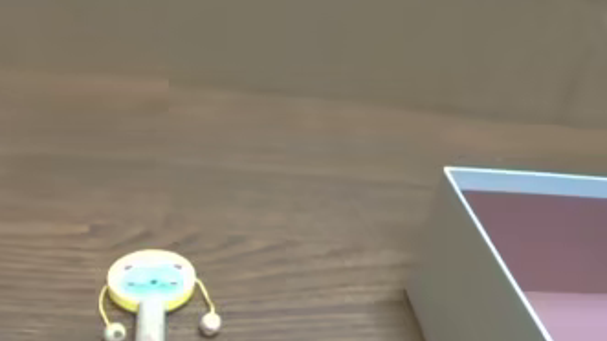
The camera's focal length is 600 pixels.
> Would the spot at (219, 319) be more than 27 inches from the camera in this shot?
No.
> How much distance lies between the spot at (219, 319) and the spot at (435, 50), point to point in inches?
15.5
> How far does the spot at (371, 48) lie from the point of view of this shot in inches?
23.9
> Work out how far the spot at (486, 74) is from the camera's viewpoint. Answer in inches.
24.9
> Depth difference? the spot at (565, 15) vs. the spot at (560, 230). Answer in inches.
9.1
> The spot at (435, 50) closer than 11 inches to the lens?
No.
